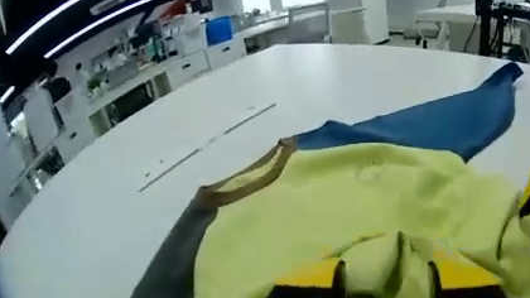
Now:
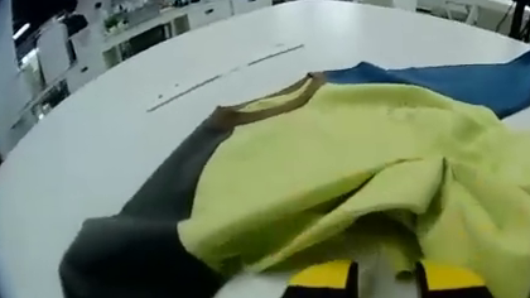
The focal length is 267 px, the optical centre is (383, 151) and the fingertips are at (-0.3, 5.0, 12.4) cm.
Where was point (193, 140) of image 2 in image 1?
[183, 224]
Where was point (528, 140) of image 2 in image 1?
[493, 186]
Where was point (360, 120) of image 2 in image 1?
[330, 187]
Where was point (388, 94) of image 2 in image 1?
[354, 155]
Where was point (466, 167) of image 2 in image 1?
[423, 239]
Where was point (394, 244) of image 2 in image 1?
out of view
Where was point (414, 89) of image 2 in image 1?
[379, 146]
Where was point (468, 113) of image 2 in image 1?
[433, 164]
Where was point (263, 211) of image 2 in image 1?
[253, 295]
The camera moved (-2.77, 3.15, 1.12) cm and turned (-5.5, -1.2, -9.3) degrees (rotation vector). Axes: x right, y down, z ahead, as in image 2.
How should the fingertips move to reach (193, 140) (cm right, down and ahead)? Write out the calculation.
Same point in image 1: (183, 224)
Lens distortion: too large to triangulate
Estimated depth ≈ 20.9 cm
Right of the camera ≈ -18.2 cm
Down from the camera ≈ -1.0 cm
From the fingertips = (right, down, depth) - fingertips = (-18.2, -1.0, 20.9) - (-0.3, 5.0, 12.4) = (-17.9, -6.0, 8.5) cm
Would the fingertips close on that exact spot? no
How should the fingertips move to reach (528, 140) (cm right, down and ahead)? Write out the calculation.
Same point in image 1: (493, 186)
Lens distortion: too large to triangulate
Estimated depth ≈ 18.3 cm
Right of the camera ≈ 11.1 cm
Down from the camera ≈ -0.8 cm
From the fingertips = (right, down, depth) - fingertips = (11.1, -0.8, 18.3) - (-0.3, 5.0, 12.4) = (11.4, -5.8, 5.9) cm
Would the fingertips close on that exact spot? no
